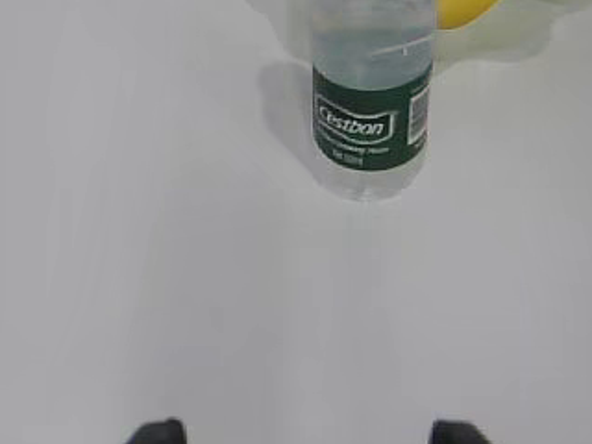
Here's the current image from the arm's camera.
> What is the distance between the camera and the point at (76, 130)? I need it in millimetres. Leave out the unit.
522
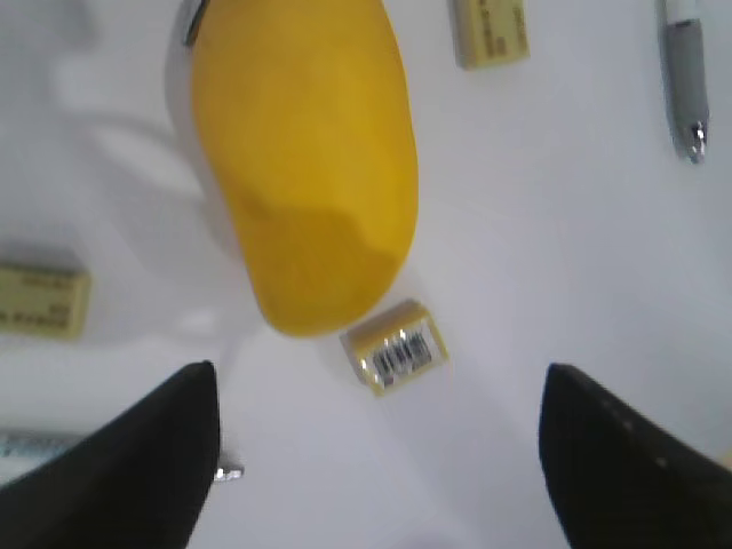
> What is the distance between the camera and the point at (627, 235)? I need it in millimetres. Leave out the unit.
232
